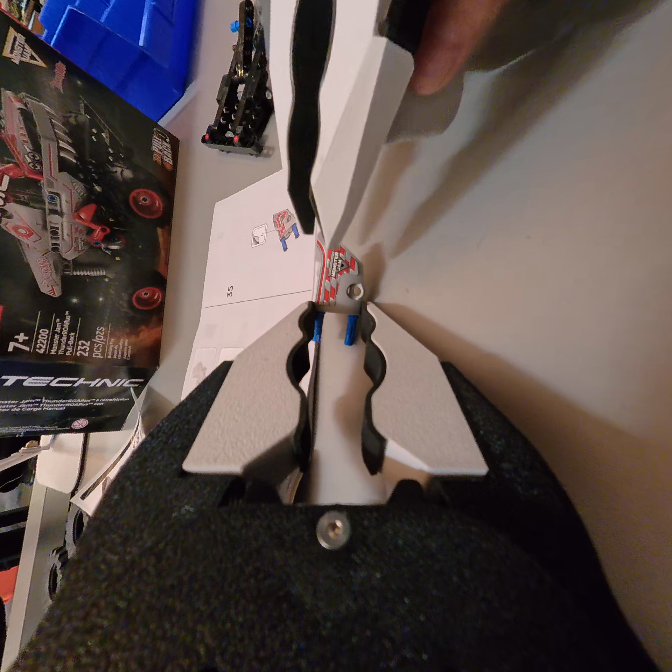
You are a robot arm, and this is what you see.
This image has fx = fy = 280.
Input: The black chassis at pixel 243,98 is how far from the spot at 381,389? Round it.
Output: 0.25 meters
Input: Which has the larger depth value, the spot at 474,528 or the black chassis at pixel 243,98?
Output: the black chassis at pixel 243,98
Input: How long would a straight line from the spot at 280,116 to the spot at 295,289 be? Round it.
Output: 0.09 meters
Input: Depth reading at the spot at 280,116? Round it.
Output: 0.11 meters
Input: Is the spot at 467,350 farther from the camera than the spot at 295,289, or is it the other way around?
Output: the spot at 295,289
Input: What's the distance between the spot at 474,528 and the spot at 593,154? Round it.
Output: 0.14 meters
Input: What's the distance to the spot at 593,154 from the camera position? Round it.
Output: 0.11 meters
